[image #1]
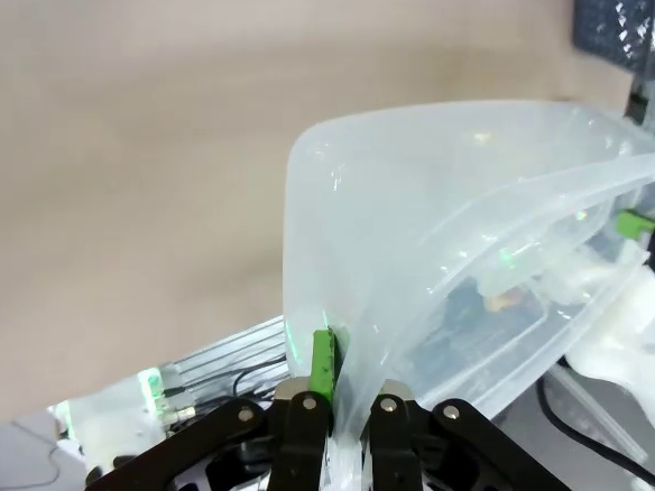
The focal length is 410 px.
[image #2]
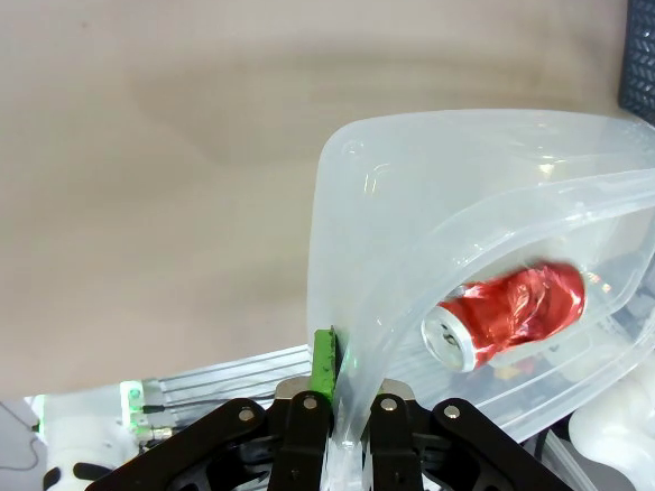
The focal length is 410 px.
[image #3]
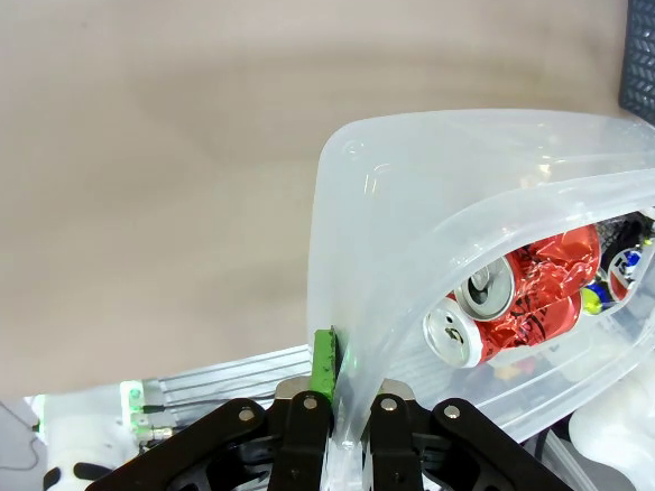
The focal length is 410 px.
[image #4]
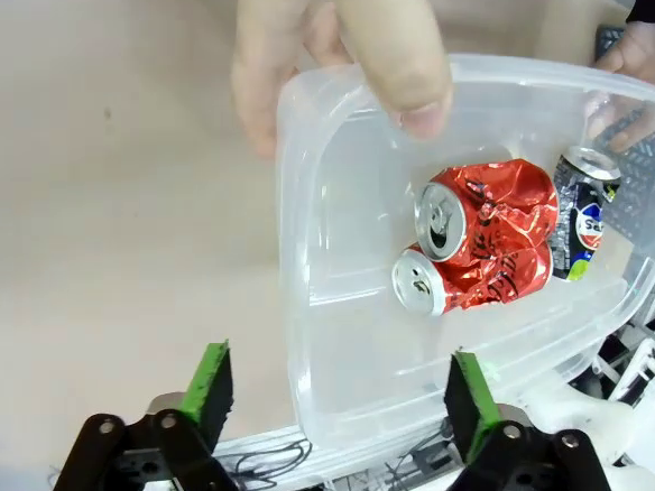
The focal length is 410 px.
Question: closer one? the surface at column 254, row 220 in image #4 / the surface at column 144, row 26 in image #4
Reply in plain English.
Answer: When the surface at column 254, row 220 in image #4 and the surface at column 144, row 26 in image #4 are compared by distance to the camera, the closer is the surface at column 144, row 26 in image #4.

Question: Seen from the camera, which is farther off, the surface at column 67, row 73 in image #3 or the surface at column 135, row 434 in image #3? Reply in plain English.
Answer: For the surface at column 67, row 73 in image #3 versus the surface at column 135, row 434 in image #3, the deeper object is the surface at column 135, row 434 in image #3.

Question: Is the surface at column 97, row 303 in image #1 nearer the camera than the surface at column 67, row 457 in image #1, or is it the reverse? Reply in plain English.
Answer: Of the surface at column 97, row 303 in image #1 and the surface at column 67, row 457 in image #1, the shallower in depth is the surface at column 97, row 303 in image #1.

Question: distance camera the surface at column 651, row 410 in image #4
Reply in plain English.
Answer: From the lens, the surface at column 651, row 410 in image #4 is about 1293 millimeters away.

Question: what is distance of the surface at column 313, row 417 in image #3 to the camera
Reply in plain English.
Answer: The distance between the lens and the surface at column 313, row 417 in image #3 is 100 millimeters.

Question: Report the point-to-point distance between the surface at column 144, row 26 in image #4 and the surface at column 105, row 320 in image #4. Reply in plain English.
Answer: The surface at column 144, row 26 in image #4 and the surface at column 105, row 320 in image #4 sit about 271 millimeters from each other.

